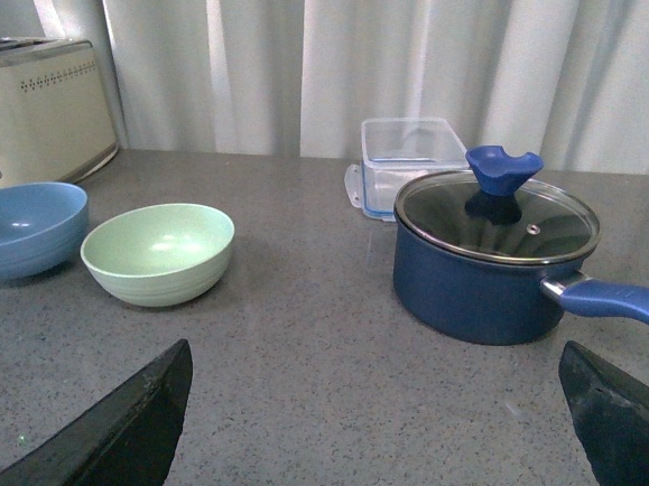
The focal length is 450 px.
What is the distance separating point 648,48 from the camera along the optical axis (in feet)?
2.06

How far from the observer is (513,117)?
2.262 feet

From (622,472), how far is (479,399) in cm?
25.5

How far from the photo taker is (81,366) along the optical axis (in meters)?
0.35

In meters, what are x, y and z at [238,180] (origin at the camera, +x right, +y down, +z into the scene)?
(-0.129, -0.093, 0.675)

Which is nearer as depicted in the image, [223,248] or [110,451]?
[110,451]

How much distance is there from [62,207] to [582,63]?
73.5 centimetres

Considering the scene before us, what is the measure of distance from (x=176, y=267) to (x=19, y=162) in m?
0.29

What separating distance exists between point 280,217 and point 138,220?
17.6 centimetres

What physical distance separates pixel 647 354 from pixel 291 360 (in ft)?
0.95

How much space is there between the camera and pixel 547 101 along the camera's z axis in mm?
675

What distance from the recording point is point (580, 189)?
652 millimetres

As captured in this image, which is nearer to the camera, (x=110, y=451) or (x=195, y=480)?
(x=110, y=451)

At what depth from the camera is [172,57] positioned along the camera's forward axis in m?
0.73

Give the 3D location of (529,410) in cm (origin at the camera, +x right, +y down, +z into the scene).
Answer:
(14.5, 11.9, 30.9)

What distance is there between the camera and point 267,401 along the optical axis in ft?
1.04

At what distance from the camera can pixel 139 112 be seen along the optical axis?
0.77 metres

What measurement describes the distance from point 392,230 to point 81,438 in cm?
48.8

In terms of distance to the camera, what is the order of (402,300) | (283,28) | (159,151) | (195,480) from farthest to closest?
1. (159,151)
2. (283,28)
3. (402,300)
4. (195,480)

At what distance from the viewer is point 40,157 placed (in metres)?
0.59

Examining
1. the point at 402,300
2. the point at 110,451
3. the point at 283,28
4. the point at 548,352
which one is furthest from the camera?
the point at 283,28

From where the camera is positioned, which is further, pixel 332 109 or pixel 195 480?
pixel 332 109

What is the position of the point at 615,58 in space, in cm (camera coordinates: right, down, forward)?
(42.7, -27.0, 64.6)
